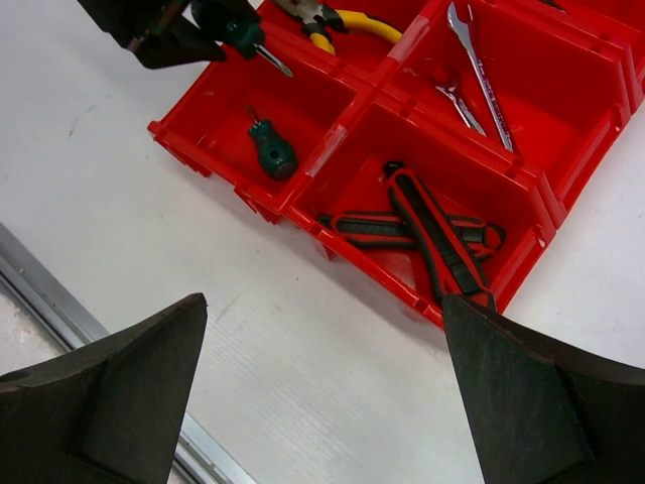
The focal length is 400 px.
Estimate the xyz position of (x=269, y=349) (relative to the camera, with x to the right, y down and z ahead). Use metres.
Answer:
(-0.050, 0.089, 0.339)

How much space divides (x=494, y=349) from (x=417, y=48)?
0.275 meters

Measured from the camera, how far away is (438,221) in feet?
1.009

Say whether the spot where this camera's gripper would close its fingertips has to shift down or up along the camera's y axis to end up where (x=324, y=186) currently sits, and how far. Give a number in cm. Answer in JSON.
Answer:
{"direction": "up", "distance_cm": 7.0}

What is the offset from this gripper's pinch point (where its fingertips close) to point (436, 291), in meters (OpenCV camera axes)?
(0.078, 0.010, 0.129)

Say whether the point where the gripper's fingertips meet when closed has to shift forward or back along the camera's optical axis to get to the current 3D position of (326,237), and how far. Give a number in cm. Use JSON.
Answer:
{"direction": "forward", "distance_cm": 13.1}

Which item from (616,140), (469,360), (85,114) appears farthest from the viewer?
(85,114)

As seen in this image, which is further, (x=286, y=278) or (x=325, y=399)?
(x=286, y=278)

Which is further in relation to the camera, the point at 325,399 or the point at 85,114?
the point at 85,114

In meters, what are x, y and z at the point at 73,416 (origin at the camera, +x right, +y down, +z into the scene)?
(-0.047, 0.032, 0.072)

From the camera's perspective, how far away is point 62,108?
0.425 meters

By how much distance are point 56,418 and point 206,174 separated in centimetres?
33.7

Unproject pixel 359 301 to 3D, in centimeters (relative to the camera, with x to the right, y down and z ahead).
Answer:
(2.7, 4.9, 34.1)

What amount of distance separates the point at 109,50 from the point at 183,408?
1.496 feet

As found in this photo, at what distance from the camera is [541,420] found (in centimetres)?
8.2

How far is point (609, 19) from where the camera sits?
1.230 ft

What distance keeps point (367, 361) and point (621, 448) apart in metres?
0.275

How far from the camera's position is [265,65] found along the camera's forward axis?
0.365 meters

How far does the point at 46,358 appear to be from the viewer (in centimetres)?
35.2

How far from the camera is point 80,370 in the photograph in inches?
3.13

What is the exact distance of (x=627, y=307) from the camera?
31.7 cm

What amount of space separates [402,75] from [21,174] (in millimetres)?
397

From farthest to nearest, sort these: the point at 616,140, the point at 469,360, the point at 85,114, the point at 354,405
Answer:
the point at 85,114, the point at 616,140, the point at 354,405, the point at 469,360

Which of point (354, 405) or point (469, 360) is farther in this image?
point (354, 405)

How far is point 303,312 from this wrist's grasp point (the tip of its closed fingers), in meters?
0.199

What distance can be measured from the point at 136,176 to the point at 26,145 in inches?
5.43

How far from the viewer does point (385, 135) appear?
1.075ft
